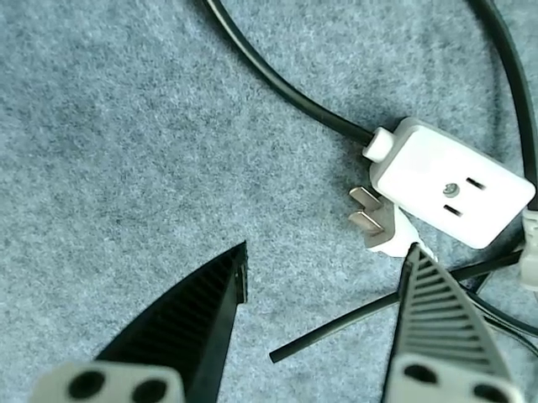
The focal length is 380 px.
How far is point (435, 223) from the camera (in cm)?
13.6
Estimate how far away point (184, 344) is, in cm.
8.6
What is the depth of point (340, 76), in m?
0.132
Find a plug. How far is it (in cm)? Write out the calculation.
Location: (438, 178)
Opposite edges: (372, 141), (511, 220)
Apparent size = √((511 − 372)² + (220 − 141)²) = 160 px
Real size ≈ 5.5 cm
Distance from the camera = focal length × real size ÷ apparent size = 380 × 5.5 ÷ 160 = 13.1 cm
